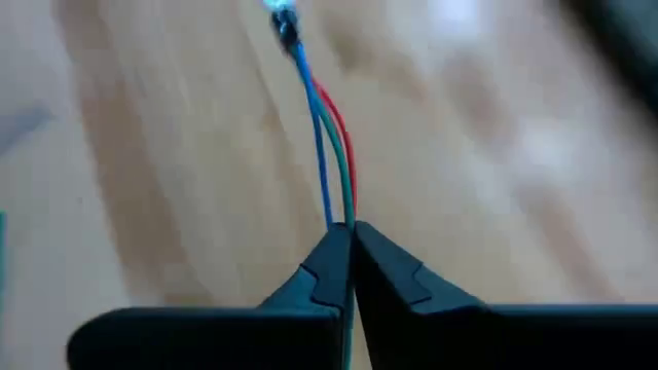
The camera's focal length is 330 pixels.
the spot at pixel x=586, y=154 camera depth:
21.5 cm
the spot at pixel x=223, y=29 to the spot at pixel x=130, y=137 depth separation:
2.7 cm
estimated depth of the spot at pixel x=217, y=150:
16.9 cm
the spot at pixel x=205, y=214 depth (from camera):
15.9 cm
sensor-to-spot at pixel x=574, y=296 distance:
18.4 cm
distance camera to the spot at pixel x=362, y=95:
19.5 cm
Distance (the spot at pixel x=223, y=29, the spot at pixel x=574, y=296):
24.9 cm
